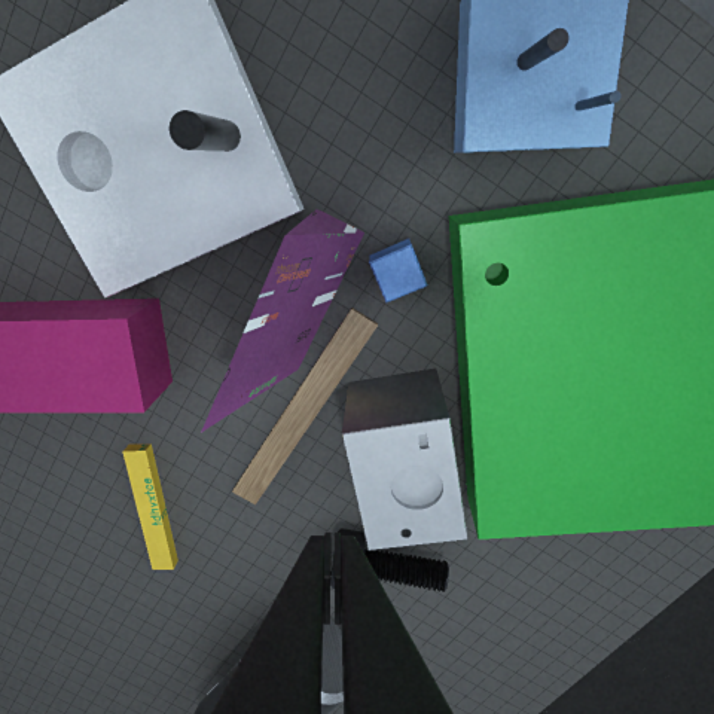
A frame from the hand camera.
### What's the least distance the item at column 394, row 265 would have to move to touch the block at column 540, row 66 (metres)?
0.05

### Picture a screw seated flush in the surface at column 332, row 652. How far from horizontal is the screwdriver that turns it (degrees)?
0

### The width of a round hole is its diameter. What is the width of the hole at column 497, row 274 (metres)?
0.01

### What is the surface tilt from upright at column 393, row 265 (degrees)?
90

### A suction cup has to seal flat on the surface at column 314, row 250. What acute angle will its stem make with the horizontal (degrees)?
16

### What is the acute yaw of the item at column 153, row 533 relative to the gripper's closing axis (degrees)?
85

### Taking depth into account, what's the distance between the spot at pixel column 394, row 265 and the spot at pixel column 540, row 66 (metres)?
0.11

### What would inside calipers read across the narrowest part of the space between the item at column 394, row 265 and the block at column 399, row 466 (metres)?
0.05

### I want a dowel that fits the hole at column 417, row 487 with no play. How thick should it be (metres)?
0.03

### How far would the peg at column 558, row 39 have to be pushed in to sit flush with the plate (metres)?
0.04

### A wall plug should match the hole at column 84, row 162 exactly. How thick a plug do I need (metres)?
0.03

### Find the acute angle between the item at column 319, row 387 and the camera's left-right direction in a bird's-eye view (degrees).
58

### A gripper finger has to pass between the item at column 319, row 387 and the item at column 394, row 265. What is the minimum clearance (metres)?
0.02

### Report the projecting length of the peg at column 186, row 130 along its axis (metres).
0.06

